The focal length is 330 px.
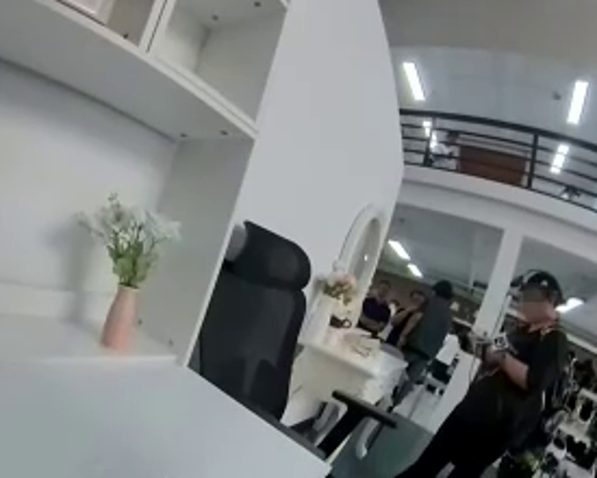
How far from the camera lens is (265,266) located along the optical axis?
42.43 inches

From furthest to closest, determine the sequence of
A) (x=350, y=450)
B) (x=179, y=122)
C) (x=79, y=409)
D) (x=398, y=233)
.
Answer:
(x=398, y=233)
(x=350, y=450)
(x=179, y=122)
(x=79, y=409)

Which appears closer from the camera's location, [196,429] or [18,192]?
[196,429]

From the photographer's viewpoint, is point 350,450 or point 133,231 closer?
point 133,231

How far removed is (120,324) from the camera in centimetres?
54.4

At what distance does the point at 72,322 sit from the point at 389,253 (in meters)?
5.699

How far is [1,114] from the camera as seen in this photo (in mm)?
445

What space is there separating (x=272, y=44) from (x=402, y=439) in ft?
12.276

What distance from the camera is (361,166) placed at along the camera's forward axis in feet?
6.351

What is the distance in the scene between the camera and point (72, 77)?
1.682 ft

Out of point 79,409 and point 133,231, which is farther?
point 133,231

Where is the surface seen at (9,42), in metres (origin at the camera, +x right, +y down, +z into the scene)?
(-0.419, -0.361, 0.381)

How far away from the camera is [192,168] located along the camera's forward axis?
2.529 feet

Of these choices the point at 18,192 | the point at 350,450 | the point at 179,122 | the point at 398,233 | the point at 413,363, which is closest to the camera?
the point at 18,192

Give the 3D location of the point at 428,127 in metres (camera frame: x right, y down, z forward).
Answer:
(1.886, -1.597, 4.975)

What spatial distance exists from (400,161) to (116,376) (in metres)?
2.530

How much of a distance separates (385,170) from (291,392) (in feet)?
5.000

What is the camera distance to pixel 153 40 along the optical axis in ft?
1.502

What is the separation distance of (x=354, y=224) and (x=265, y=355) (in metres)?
1.100

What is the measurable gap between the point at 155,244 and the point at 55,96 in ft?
1.228

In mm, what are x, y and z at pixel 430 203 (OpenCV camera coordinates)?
(1680, -478, 4455)

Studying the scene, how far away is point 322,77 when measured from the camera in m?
1.391

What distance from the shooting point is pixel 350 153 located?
5.837 feet
